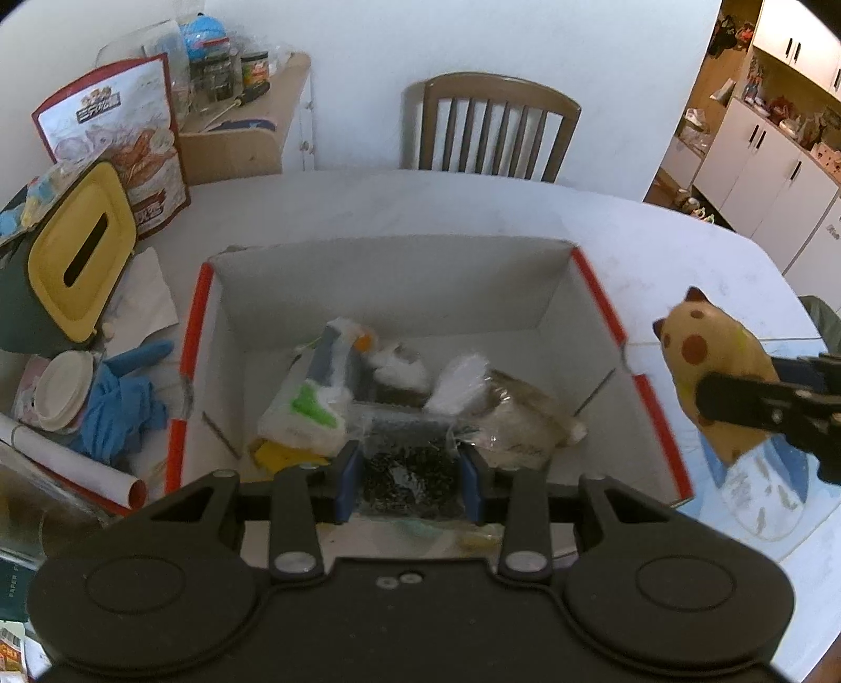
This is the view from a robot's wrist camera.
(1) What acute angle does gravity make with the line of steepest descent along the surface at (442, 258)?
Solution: 5 degrees
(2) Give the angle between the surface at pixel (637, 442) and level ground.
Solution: 88 degrees
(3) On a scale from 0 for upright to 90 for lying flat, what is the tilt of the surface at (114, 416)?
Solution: 72 degrees
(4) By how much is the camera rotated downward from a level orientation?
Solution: 53 degrees
